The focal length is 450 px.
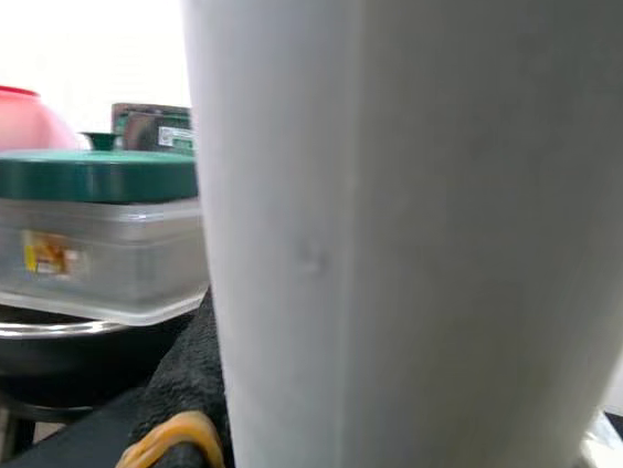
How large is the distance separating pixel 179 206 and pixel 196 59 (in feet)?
1.833

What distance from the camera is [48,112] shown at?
851 mm

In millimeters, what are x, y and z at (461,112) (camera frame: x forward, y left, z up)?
(42, -14, 11)

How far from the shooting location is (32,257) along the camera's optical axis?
600 mm

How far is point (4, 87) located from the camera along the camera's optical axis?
773 millimetres

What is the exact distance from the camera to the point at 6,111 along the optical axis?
786mm

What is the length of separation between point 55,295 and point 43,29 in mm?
546

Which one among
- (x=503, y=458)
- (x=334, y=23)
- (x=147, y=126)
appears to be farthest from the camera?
(x=147, y=126)

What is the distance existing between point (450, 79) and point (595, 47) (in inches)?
0.51

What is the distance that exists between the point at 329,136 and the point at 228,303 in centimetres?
2.9

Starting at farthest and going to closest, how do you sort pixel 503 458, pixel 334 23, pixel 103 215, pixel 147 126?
pixel 147 126
pixel 103 215
pixel 503 458
pixel 334 23

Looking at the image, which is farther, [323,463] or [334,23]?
[323,463]

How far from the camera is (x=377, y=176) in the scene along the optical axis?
0.149 ft

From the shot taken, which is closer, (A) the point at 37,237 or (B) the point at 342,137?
(B) the point at 342,137

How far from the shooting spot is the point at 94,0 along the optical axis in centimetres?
79.3

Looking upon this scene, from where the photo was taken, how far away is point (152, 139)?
31.22 inches

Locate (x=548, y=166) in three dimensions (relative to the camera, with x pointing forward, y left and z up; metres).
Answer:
(0.044, -0.023, 0.007)

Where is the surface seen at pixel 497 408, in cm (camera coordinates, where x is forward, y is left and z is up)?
(5.6, -2.3, -2.2)

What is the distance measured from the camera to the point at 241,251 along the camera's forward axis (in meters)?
0.056

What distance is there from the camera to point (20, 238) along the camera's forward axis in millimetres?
605

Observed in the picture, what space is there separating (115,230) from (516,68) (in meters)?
0.579

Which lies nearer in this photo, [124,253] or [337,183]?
[337,183]
